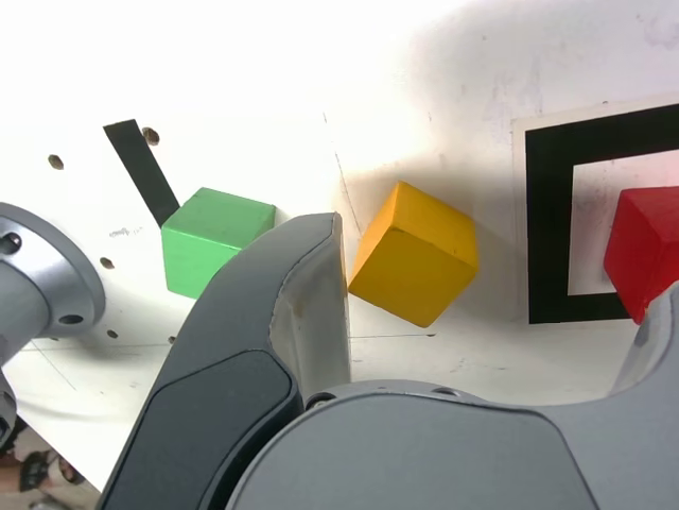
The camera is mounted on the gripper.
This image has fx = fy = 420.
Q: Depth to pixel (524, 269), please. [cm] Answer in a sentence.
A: Pixel (524, 269) appears at a camera distance of 20.2 cm.
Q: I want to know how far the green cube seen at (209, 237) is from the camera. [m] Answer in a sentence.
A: In this image, the depth of the green cube seen at (209, 237) is roughly 0.179 m.
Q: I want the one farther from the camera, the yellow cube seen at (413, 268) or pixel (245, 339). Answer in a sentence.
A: Out of the yellow cube seen at (413, 268) and pixel (245, 339), the one further from the camera is the yellow cube seen at (413, 268).
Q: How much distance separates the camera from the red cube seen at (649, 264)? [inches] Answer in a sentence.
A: In this image, the depth of the red cube seen at (649, 264) is roughly 5.9 in.
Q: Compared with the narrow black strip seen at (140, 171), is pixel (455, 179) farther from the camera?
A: no
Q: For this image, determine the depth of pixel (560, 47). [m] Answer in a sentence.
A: The camera sees pixel (560, 47) at a depth of 0.148 m.
